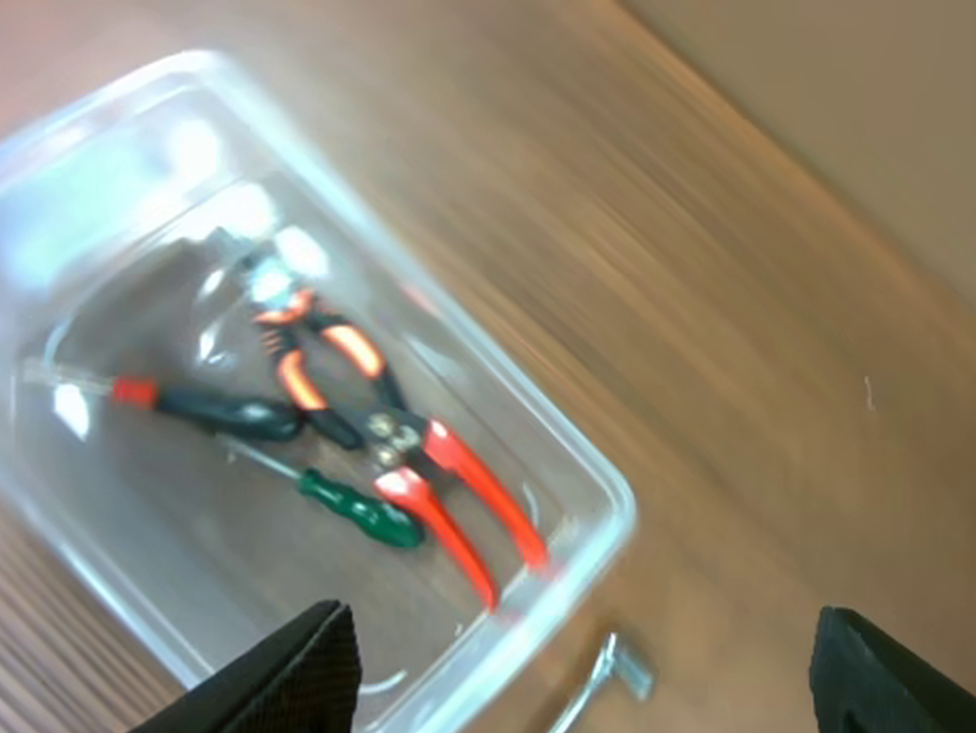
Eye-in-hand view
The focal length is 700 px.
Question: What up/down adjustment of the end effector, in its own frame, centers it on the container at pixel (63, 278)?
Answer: 0.034 metres down.

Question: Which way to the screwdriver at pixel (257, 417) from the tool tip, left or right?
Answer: Left.

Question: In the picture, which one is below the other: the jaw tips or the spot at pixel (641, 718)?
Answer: The spot at pixel (641, 718).

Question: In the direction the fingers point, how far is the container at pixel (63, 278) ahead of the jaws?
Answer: About 0.293 metres.

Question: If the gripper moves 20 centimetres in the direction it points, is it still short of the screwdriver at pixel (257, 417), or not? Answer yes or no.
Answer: Yes.

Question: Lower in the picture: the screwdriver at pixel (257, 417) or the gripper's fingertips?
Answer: The gripper's fingertips.

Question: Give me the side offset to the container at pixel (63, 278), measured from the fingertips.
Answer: 0.289 metres left.

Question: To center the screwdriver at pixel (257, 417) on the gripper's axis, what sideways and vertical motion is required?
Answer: 0.180 metres left; 0.102 metres down.

